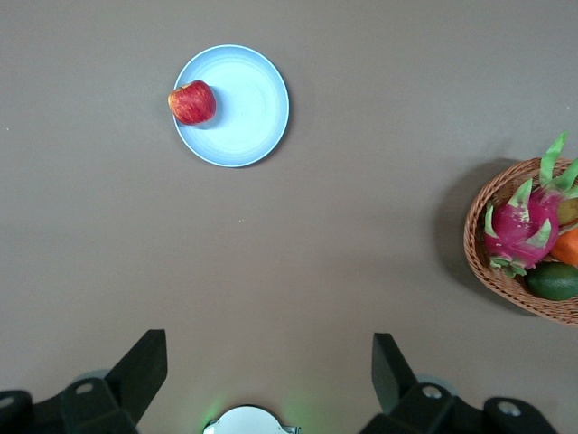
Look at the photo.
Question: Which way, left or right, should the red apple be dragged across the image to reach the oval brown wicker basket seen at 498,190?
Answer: Right

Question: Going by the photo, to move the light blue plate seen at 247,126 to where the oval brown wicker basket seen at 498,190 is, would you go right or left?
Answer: Right

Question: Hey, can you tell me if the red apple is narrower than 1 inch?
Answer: No

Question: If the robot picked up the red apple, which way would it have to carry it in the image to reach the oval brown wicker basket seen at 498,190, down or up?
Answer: Down

